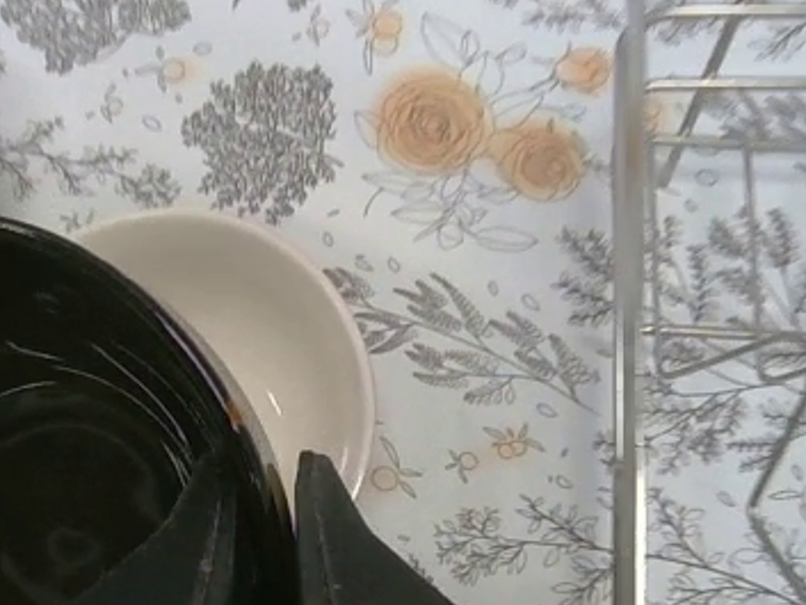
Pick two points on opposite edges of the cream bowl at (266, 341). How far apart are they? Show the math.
Physical size ≈ 9.0 cm
Edge pixels: (163, 211), (368, 459)
Size in pixels = sqrt((368 - 163)^2 + (459 - 211)^2) = 322 px
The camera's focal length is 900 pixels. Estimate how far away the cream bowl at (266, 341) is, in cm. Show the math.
Depth = focal length * physical size / size in pixels = 900 * 9.0 / 322 = 25.2 cm
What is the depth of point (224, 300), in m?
0.272
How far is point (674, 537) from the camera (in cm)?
27.8
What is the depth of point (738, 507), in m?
0.279
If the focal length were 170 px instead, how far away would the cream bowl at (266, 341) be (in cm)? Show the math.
Depth = focal length * physical size / size in pixels = 170 * 9.0 / 322 = 4.8 cm
